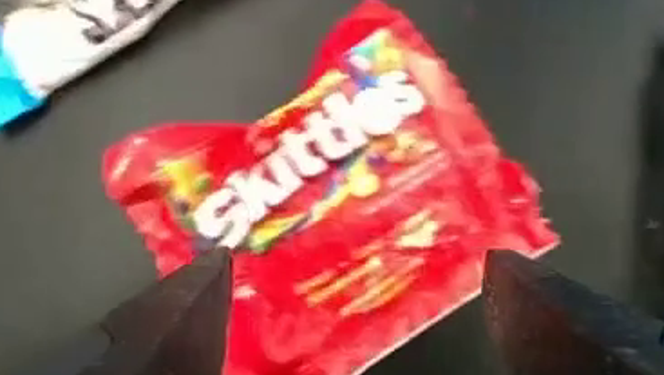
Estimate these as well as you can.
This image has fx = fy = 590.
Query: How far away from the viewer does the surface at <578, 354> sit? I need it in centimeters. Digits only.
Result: 7.5
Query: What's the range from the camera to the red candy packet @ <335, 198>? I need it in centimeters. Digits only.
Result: 12.3
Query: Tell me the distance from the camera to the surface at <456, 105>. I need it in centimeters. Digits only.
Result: 13.0
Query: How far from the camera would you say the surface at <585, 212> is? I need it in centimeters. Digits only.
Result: 14.9
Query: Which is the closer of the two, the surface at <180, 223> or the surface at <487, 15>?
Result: surface at <180, 223>
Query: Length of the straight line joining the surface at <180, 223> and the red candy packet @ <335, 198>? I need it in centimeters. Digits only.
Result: 3.2
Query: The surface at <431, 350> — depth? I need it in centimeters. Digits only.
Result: 13.7
